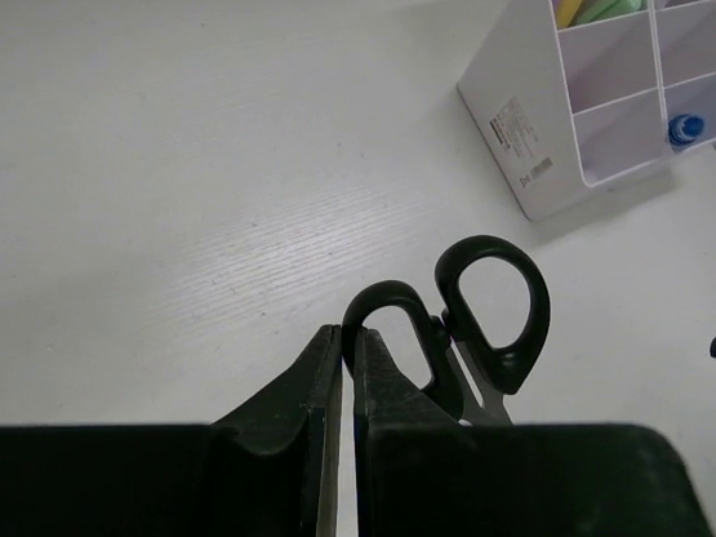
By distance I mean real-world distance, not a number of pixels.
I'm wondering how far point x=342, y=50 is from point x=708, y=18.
30.4 cm.
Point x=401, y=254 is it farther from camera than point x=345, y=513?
Yep.
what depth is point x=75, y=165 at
33.4 cm.
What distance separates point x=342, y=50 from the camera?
41.8 cm.
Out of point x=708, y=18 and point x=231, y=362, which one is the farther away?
Point x=708, y=18.
